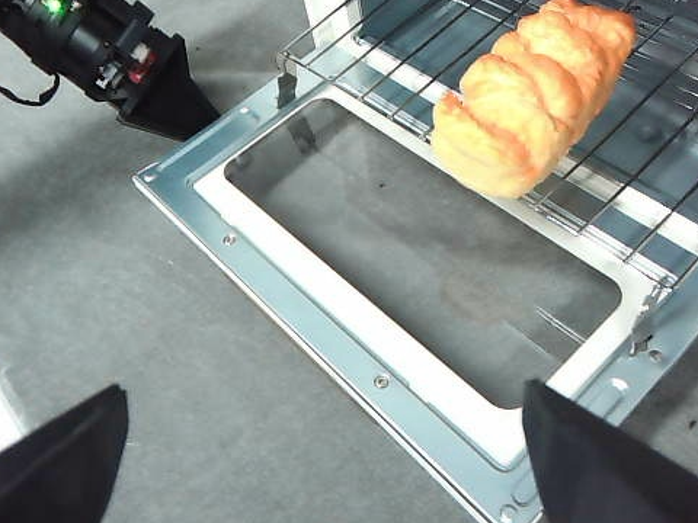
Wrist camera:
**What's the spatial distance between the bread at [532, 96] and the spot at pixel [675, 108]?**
15.9 cm.

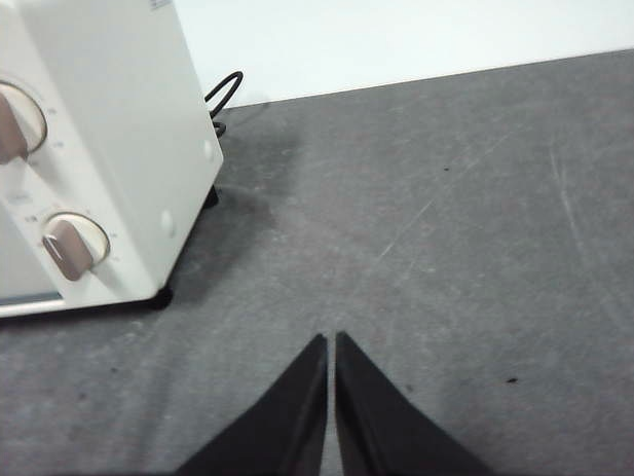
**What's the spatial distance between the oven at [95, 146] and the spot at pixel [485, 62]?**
55.2 cm.

